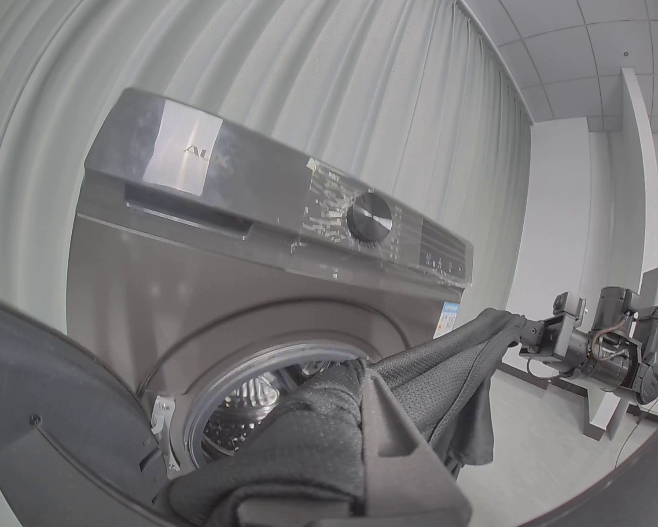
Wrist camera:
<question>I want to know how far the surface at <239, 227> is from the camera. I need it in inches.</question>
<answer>The range from the camera to the surface at <239, 227> is 8.3 inches.</answer>
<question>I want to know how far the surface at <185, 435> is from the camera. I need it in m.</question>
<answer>The surface at <185, 435> lies at roughly 0.222 meters from the camera.</answer>
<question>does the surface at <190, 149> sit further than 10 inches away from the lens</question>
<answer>nope</answer>
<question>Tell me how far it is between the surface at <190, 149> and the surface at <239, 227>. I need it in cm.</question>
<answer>The actual distance between the surface at <190, 149> and the surface at <239, 227> is close to 8.5 centimeters.</answer>
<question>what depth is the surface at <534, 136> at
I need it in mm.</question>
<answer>Measured from the camera, the surface at <534, 136> is 1859 millimeters away.</answer>
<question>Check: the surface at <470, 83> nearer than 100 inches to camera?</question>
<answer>yep</answer>
